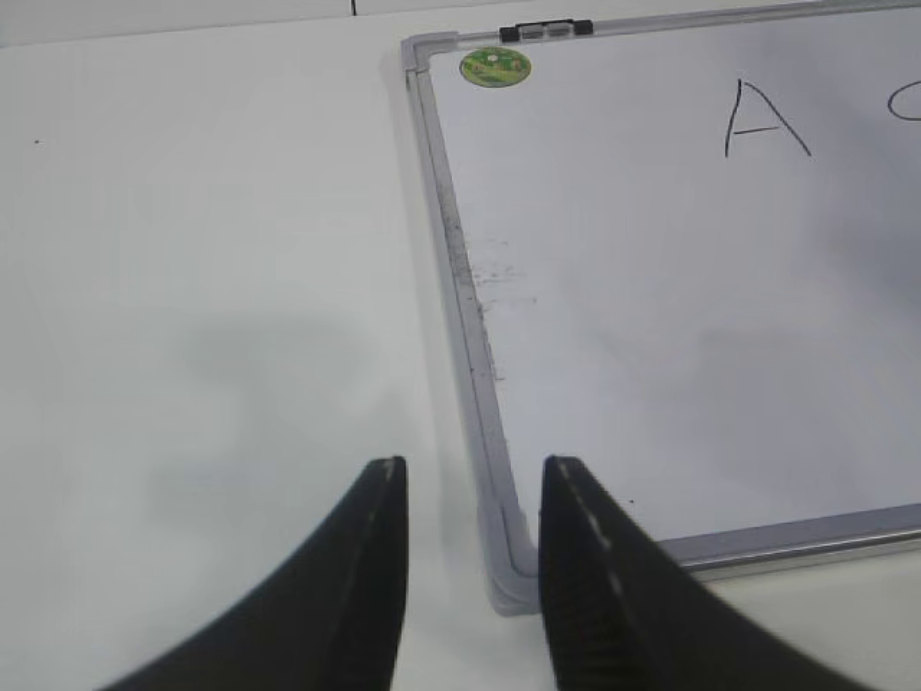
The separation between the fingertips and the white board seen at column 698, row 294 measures 31.3 cm.
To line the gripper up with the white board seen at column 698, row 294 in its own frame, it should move 13.0 cm to the right and 5.7 cm down.
